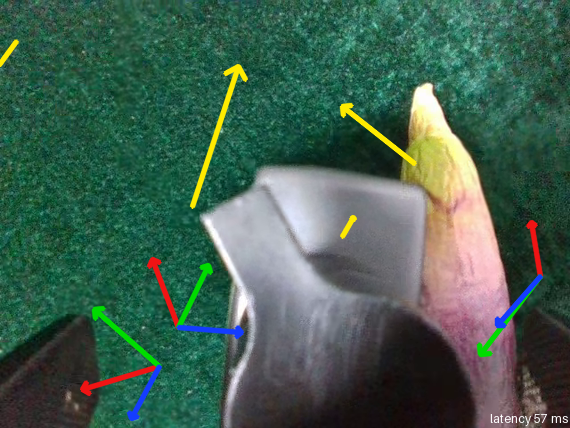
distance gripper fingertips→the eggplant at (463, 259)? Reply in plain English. The separation between the fingertips and the eggplant at (463, 259) measures 0.055 metres.
